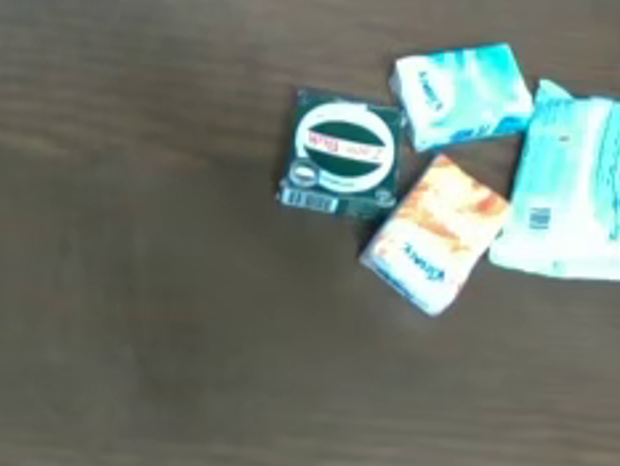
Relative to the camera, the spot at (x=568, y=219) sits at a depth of 48 centimeters.
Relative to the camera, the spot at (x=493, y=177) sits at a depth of 52 centimeters.
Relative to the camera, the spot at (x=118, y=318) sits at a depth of 45 centimeters.
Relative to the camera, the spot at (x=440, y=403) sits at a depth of 46 centimeters.
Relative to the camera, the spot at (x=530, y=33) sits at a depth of 57 centimeters.
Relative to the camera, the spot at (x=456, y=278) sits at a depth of 46 centimeters.
